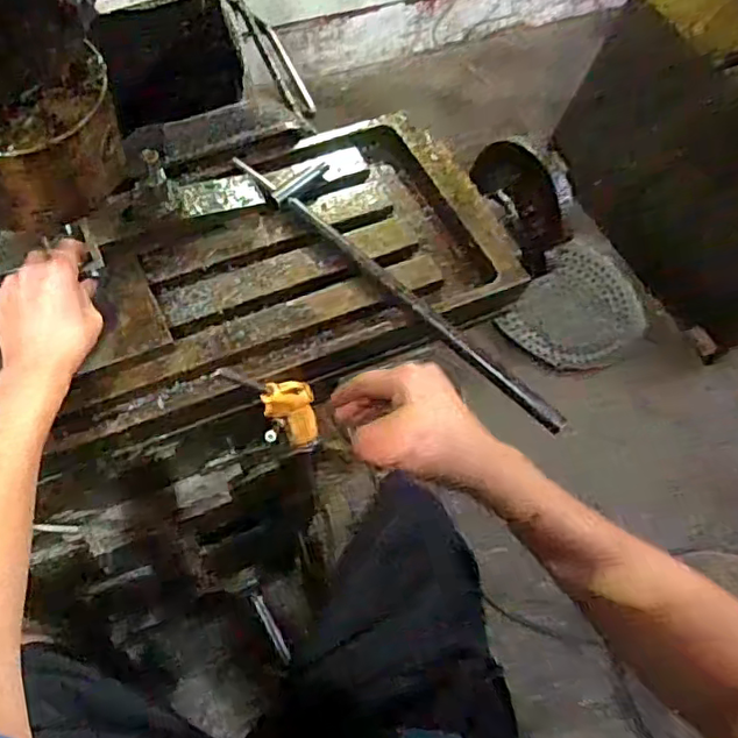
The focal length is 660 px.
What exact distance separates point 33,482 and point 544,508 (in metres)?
0.326

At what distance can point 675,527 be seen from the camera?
1.885 m

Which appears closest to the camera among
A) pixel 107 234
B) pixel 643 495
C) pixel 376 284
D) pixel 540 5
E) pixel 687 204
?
pixel 107 234

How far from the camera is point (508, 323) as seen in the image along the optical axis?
1.745 meters

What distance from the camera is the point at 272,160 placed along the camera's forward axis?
67.7cm

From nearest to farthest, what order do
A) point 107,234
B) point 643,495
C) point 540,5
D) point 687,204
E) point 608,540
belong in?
point 608,540 → point 107,234 → point 687,204 → point 643,495 → point 540,5

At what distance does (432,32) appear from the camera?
211.2cm

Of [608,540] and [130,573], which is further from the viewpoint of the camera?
[130,573]

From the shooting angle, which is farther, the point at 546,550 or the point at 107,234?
the point at 107,234

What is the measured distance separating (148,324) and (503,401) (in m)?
1.441

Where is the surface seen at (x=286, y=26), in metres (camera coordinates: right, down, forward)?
(-0.245, -0.957, 1.845)

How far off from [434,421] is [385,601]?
300 mm

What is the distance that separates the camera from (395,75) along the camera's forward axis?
215.0cm

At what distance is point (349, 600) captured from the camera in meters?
0.679

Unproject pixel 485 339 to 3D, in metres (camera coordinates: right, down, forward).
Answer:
(0.282, -0.074, 1.804)

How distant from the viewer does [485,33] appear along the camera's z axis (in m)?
2.228

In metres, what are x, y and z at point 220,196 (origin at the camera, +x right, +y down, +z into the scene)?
(-0.137, -0.155, 0.579)

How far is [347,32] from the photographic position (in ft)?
6.489

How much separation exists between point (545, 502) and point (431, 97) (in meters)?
1.955

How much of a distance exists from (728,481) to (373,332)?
1.460 m

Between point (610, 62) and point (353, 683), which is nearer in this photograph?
point (353, 683)

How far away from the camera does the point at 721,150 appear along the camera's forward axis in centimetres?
165.5

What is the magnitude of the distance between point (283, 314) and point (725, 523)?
1.549 meters
